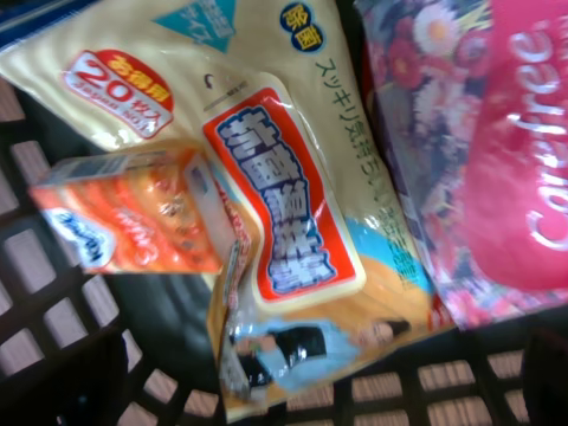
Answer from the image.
(1) For the glossy packet at (510, 86) to switch to the other side of the gripper, must it move left or right in the camera's view? Answer in JSON.
Solution: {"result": "left"}
(2) Moving the glossy packet at (510, 86) the greatest distance sideways to touch a side border, which border, right or left, would it touch? Answer in JSON.
Solution: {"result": "left"}
